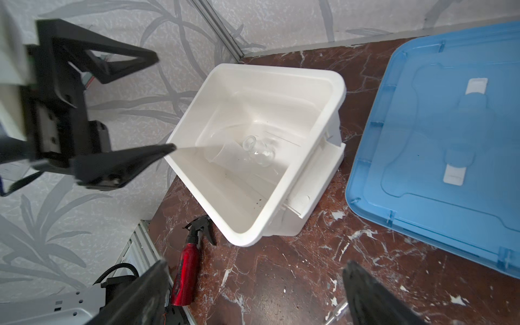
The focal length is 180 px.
Cutting away the image from the bottom up, is the red spray bottle @ (185, 282) gone before the blue lid?
Yes.

If the red spray bottle @ (185, 282) were knocked directly away from the blue lid, would it slide toward the right or left edge of the picture?
Left.

If I poke the left side of the blue lid, as seen in the image, does it move closer to the red spray bottle @ (185, 282)?
No.

A curtain is lowered over the photo from its top edge. Which of the blue lid or the red spray bottle @ (185, 282) gets covered first?
The blue lid.

If an ultrasonic sensor beside the lens pinged both, which echo would return first: the red spray bottle @ (185, 282) or the blue lid?
The blue lid.

